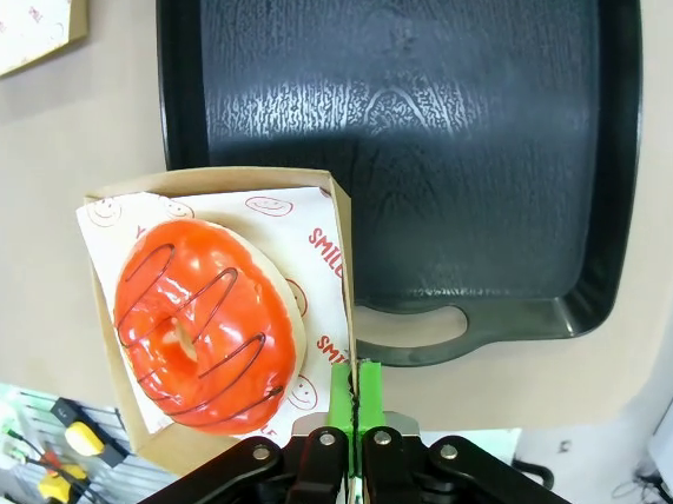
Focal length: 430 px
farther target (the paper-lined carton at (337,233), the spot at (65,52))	The spot at (65,52)
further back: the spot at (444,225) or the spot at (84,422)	The spot at (84,422)
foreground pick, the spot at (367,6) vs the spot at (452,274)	The spot at (367,6)
